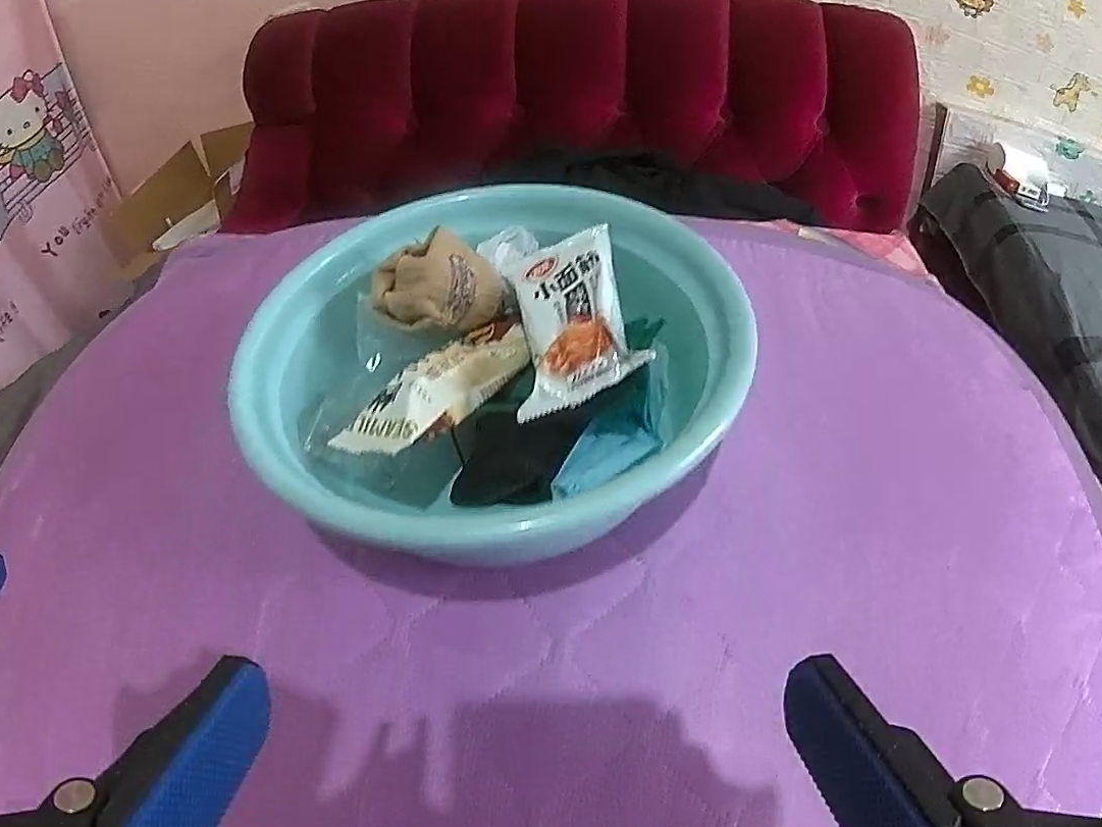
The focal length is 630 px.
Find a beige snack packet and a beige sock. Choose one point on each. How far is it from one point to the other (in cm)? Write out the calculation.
Beige snack packet: pixel (443, 385), depth ≈ 31.4 cm
Beige sock: pixel (432, 285), depth ≈ 32.9 cm
Gap across the image ≈ 6.0 cm
Depth gap = 32.9 − 31.4 = 1.5 cm
Total distance = √(gap across the image² + depth gap²) = √(6.0² + 1.5²) = 6.2 cm
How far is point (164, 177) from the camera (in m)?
1.073
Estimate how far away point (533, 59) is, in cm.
87.7
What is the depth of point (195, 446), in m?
0.390
